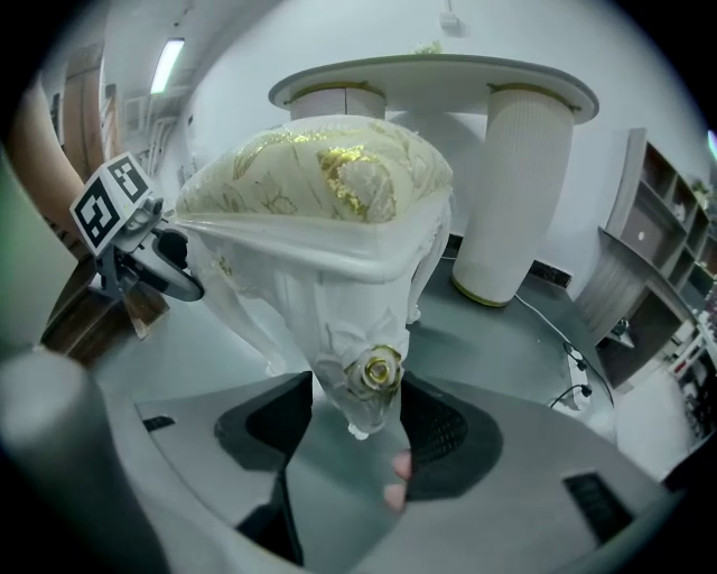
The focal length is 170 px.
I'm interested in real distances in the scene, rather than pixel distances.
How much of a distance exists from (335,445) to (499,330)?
566 mm

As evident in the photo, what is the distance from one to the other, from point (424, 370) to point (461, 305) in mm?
304

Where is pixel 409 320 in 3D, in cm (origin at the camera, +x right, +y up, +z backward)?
(14.2, -9.0, -47.2)

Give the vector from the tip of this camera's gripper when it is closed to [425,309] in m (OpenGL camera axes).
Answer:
(0.224, -0.018, -0.435)

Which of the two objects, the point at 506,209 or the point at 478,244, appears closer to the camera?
the point at 506,209

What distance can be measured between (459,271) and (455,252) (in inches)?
13.57

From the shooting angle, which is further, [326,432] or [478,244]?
[478,244]

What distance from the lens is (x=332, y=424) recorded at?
0.259 metres

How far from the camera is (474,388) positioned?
32.8cm

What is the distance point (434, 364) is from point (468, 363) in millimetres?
100

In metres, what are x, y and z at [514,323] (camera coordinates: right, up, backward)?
(0.548, -0.123, -0.470)

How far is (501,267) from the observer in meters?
0.456

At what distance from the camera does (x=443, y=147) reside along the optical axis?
0.640m

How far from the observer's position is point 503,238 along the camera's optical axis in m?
0.413

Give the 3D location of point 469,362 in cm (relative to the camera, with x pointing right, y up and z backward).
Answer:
(29.2, -19.6, -38.3)

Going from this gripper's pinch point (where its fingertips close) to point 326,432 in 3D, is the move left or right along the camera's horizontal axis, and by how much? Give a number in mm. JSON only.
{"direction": "left", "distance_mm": 54}

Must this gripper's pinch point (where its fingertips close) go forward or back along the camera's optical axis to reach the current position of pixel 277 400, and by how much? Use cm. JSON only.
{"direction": "back", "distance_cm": 4.7}

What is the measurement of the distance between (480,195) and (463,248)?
198 mm

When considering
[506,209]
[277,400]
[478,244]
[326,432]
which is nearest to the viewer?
[277,400]

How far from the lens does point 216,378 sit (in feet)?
1.051

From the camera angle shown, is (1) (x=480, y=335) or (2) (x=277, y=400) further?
(1) (x=480, y=335)

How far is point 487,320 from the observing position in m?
0.493

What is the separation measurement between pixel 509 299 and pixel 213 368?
3.224 feet

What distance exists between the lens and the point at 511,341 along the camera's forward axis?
0.418 meters

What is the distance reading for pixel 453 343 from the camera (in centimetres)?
43.4

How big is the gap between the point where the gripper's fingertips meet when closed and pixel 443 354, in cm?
39.7

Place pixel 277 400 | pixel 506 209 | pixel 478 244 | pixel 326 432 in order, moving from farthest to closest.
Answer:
pixel 478 244
pixel 506 209
pixel 326 432
pixel 277 400
